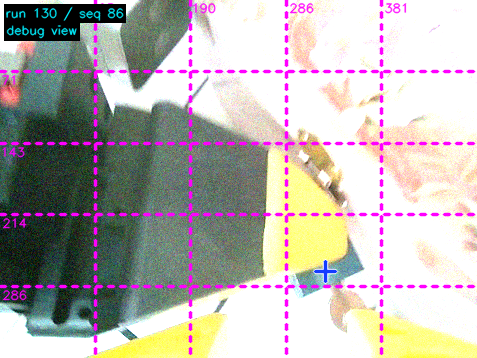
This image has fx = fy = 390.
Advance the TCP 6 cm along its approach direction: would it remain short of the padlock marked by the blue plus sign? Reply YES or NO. NO
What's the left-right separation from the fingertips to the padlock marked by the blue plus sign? 1.2 cm to the right.
